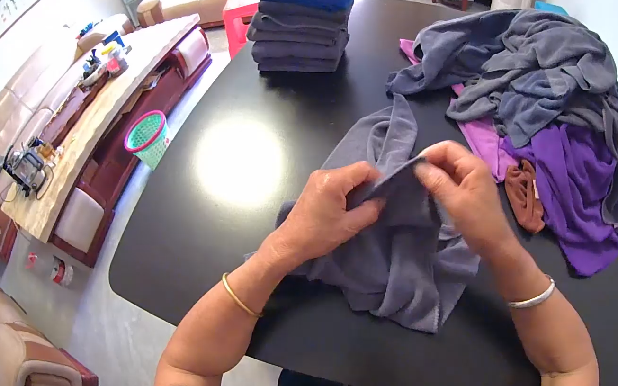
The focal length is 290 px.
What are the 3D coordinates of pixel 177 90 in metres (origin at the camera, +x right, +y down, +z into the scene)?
(-0.904, -0.701, 1.753)

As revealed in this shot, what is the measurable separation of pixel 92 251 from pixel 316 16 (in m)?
1.54

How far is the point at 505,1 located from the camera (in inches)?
71.41

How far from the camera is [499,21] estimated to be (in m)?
0.40

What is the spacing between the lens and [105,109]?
122.8 cm

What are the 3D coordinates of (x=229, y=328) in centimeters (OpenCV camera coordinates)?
(-8.5, 13.6, 26.6)

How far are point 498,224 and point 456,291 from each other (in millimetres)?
132

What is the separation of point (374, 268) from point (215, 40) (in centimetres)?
269.4

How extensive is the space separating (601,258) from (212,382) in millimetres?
566

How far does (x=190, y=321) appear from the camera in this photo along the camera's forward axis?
0.27 meters

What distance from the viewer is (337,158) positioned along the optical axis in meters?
0.44

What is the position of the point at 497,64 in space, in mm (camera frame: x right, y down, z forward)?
(344, -253, 423)

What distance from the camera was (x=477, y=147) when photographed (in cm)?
40.6

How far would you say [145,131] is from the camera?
1399 mm

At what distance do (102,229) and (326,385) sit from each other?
4.823ft

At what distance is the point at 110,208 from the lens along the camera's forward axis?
1.34 meters

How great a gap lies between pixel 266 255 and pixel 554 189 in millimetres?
403

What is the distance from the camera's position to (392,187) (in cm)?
29.1
